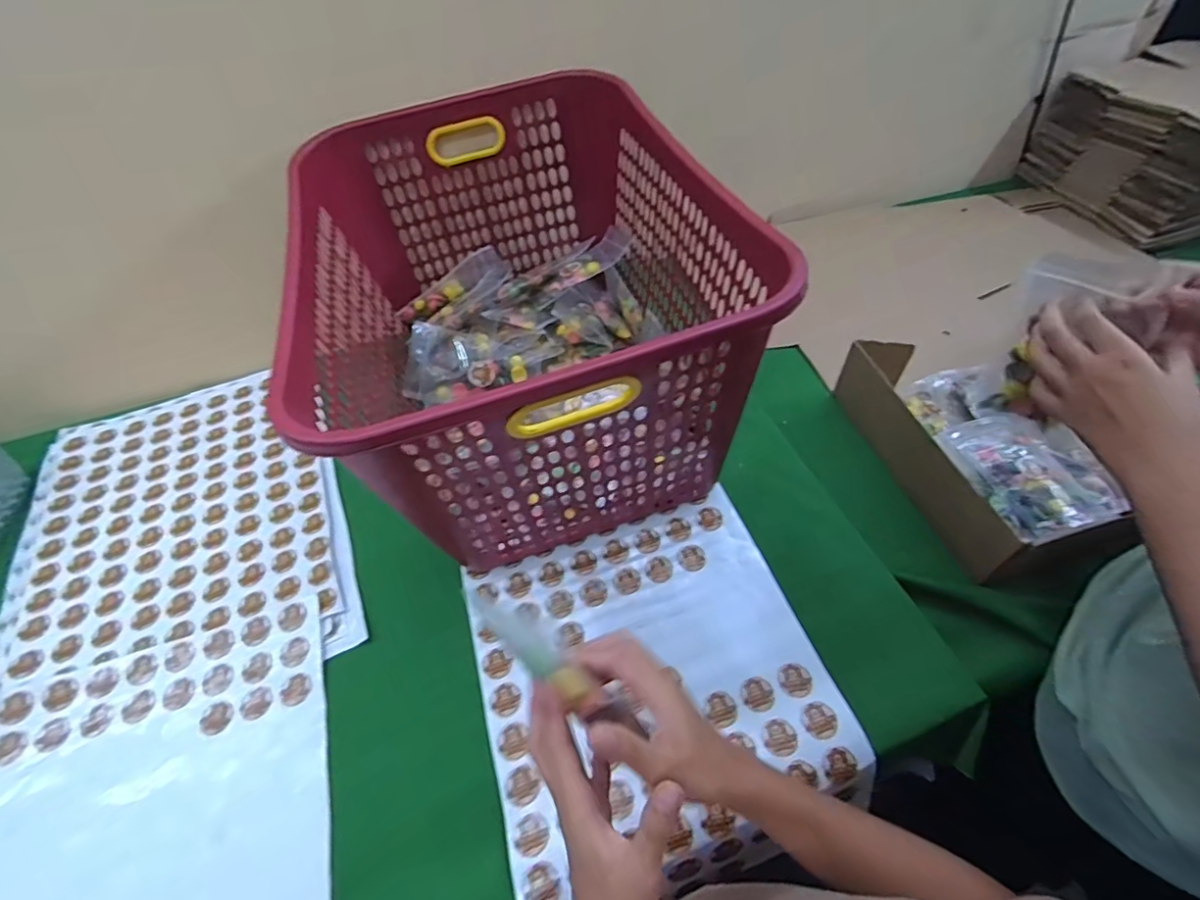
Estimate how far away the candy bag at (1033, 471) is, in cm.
63.3
